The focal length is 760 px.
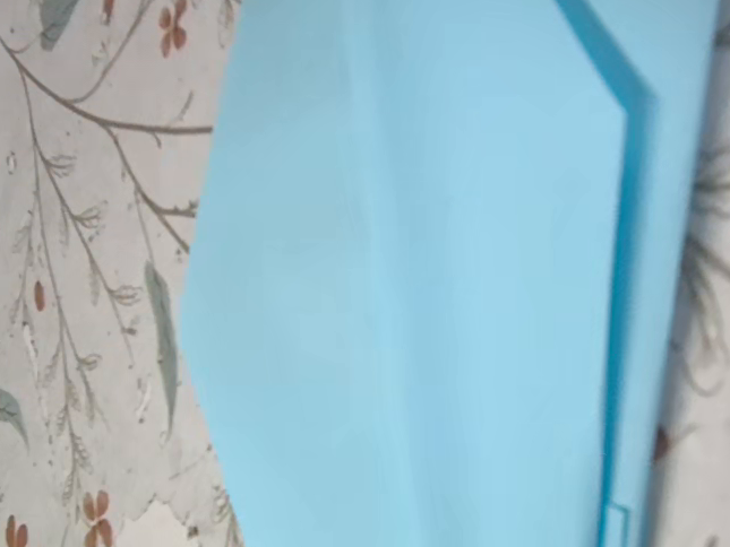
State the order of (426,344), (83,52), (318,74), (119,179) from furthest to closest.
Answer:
(83,52) > (119,179) > (318,74) > (426,344)

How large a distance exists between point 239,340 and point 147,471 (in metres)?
0.041

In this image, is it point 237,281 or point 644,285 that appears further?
point 237,281

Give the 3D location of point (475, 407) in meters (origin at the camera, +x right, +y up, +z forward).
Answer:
(0.015, -0.017, 0.100)

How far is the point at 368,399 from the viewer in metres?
0.117

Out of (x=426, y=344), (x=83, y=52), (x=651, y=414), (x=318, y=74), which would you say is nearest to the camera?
(x=651, y=414)

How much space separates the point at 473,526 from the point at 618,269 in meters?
0.037

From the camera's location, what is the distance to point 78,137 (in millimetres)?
204

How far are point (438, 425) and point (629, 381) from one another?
0.101 ft

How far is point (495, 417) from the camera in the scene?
9.7cm

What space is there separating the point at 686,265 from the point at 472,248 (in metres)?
0.030

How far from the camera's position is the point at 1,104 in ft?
0.803

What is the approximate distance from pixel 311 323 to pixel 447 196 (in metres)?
0.034

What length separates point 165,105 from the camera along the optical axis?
17.4cm

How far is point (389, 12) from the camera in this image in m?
0.121

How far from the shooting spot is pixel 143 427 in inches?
6.59

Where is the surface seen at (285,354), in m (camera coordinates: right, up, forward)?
(-0.013, -0.014, 0.133)

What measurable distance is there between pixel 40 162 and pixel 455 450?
0.526 feet

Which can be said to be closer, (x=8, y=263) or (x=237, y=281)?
(x=237, y=281)

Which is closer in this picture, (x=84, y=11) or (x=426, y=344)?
(x=426, y=344)

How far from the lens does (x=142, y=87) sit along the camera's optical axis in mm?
182

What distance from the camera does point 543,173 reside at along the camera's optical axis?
95 mm

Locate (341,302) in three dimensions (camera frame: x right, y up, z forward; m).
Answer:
(-0.003, -0.005, 0.124)
